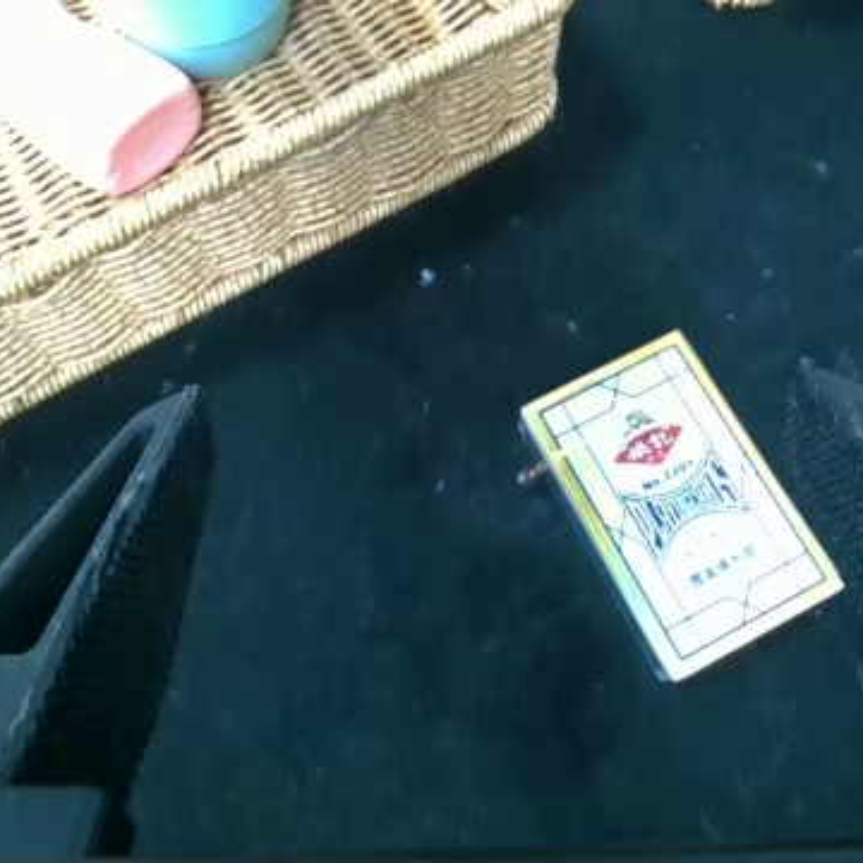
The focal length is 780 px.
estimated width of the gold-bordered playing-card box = 62 mm
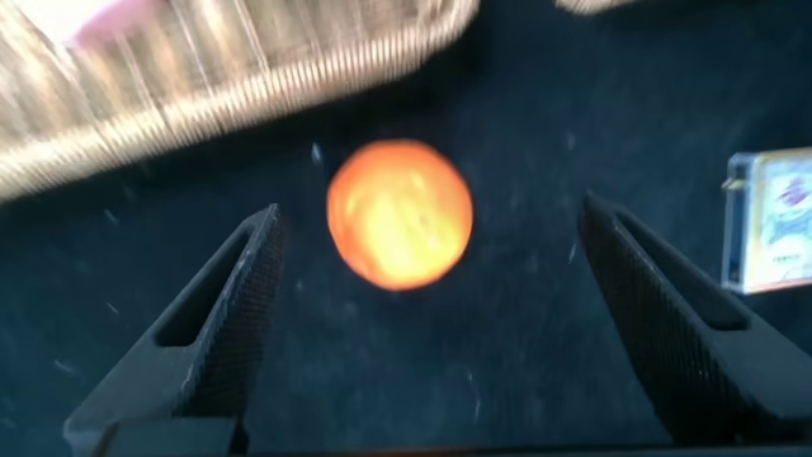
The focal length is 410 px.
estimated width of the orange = 68 mm
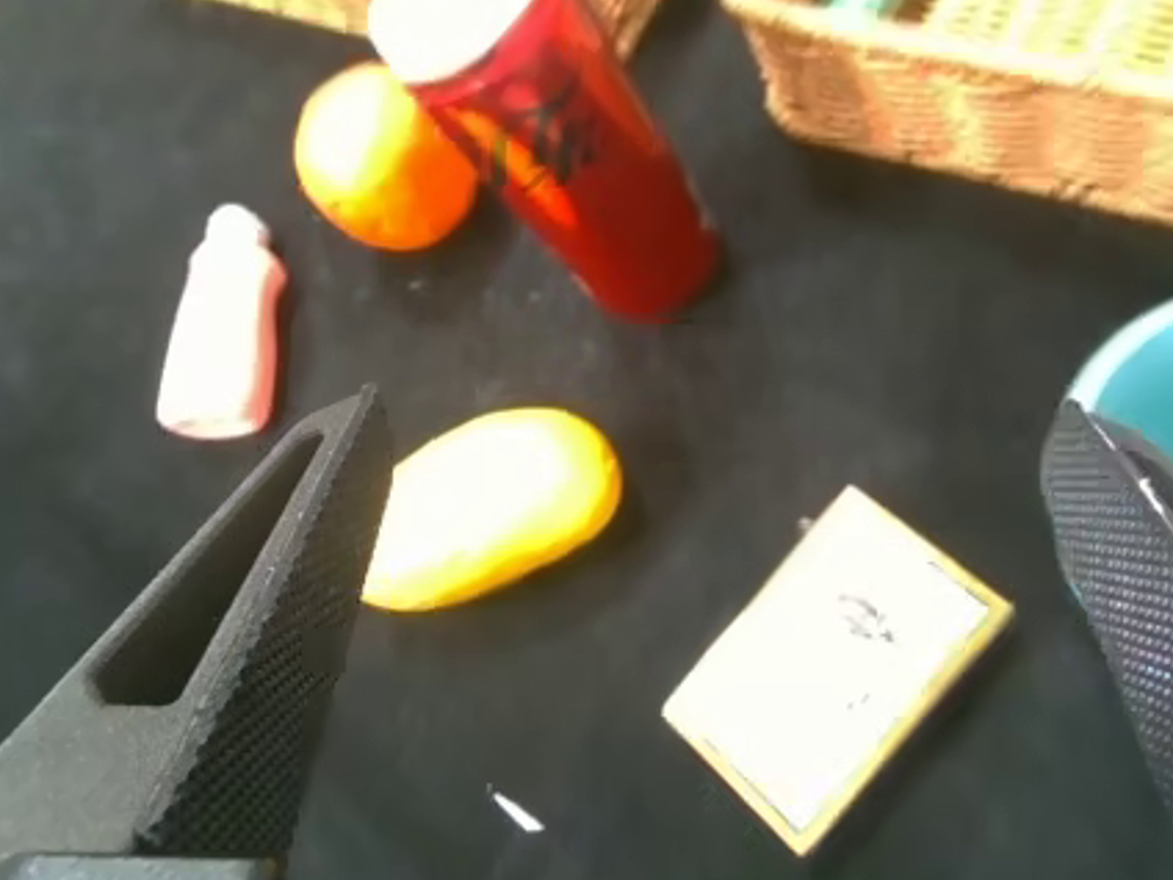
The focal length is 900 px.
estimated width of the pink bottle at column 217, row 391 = 51 mm
